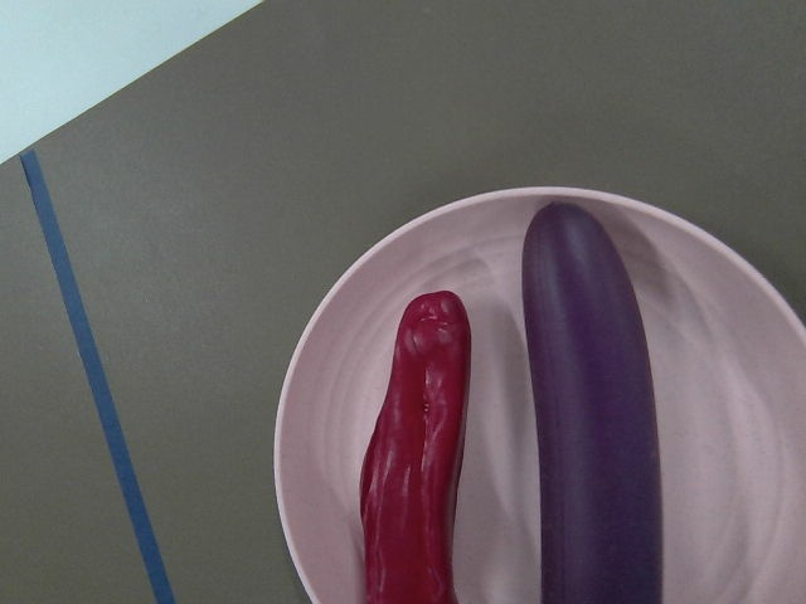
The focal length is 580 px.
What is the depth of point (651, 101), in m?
0.225
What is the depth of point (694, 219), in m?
0.218
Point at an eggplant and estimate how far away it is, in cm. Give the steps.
Location: (586, 340)
Edges: (536, 407), (653, 400)
Apparent size = √((653 − 536)² + (407 − 400)²) = 117 px
Physical size ≈ 3.7 cm
Depth = focal length × physical size ÷ apparent size = 580 × 3.7 ÷ 117 = 18.3 cm
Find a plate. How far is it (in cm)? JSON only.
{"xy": [726, 339], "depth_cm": 20.5}
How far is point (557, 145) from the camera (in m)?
0.234
